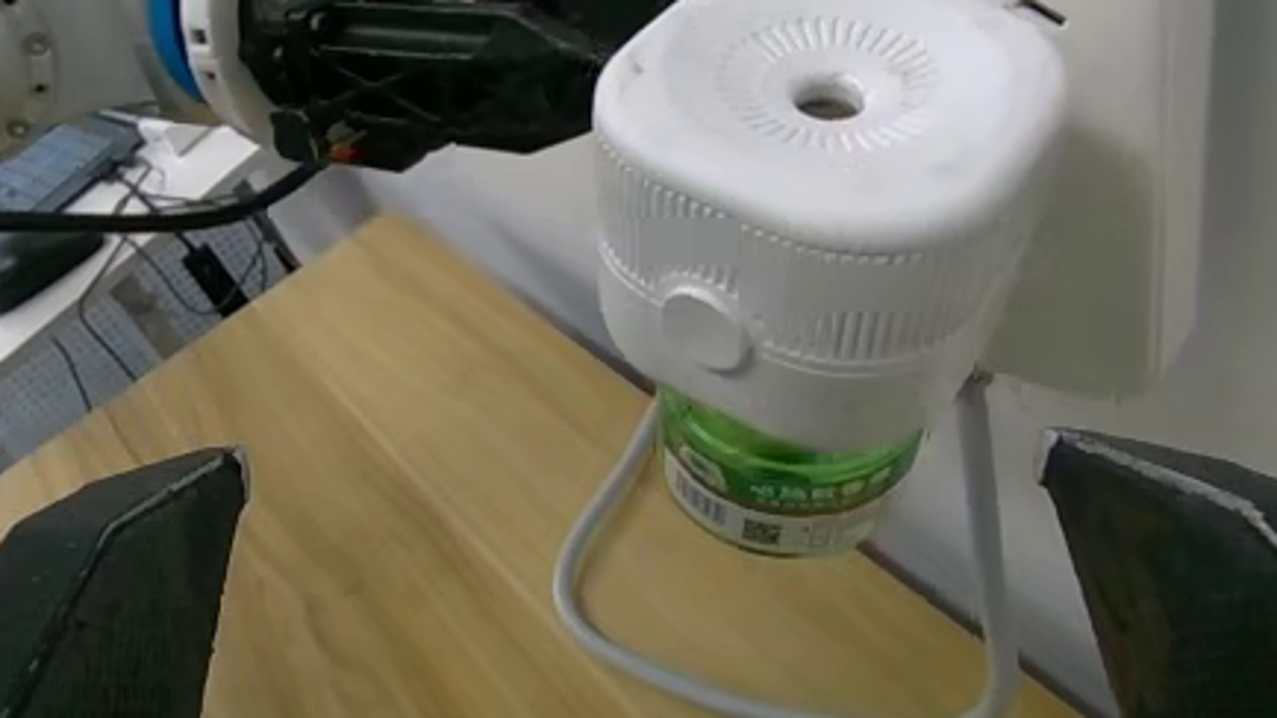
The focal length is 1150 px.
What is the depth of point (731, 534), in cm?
19.5
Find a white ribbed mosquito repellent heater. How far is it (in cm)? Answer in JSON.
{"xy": [828, 136], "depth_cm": 14.4}
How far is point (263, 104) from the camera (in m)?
0.26
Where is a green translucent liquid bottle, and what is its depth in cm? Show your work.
Position in the image: (775, 498)
Opposite edges: (663, 463), (884, 499)
Apparent span = √((884 − 663)² + (499 − 463)²) = 224 px
True span ≈ 3.7 cm
Distance from the camera = focal length × true span / apparent span = 1150 × 3.7 / 224 = 19.0 cm
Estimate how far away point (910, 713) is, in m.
0.35
